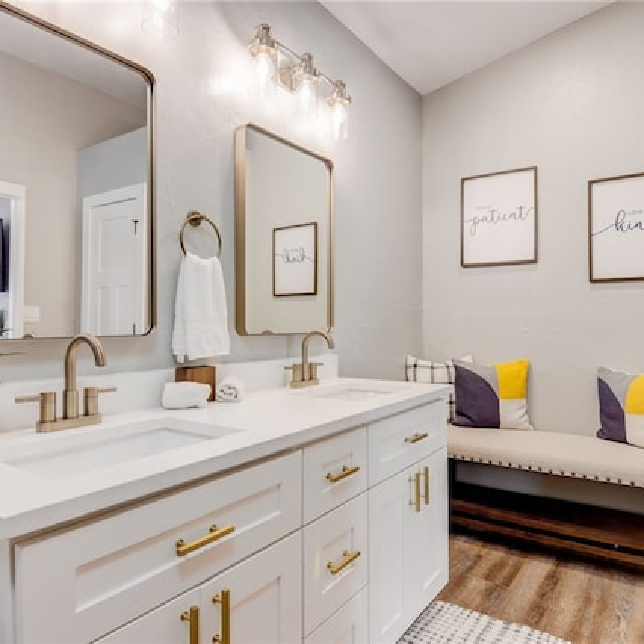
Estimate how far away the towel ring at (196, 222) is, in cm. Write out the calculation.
Edges: (188, 212), (188, 253)
True span ~ 13.1 cm
Span in the image = 253 - 212 = 41 px
Focal length ~ 500 px
Depth = focal length * true span / span in the image = 500 * 13.1 / 41 = 159.8 cm
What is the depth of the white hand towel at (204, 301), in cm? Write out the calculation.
Edges: (196, 255), (196, 361)
True span ~ 33.1 cm
Span in the image = 361 - 255 = 106 px
Depth = focal length * true span / span in the image = 500 * 33.1 / 106 = 156.1 cm
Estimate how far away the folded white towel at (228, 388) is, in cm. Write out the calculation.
Edges: (215, 390), (245, 390)
True span ~ 9.3 cm
Span in the image = 245 - 215 = 30 px
Depth = focal length * true span / span in the image = 500 * 9.3 / 30 = 155.0 cm
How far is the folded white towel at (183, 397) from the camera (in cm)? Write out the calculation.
Edges: (161, 394), (211, 394)
True span ~ 14.2 cm
Span in the image = 211 - 161 = 50 px
Depth = focal length * true span / span in the image = 500 * 14.2 / 50 = 142.0 cm
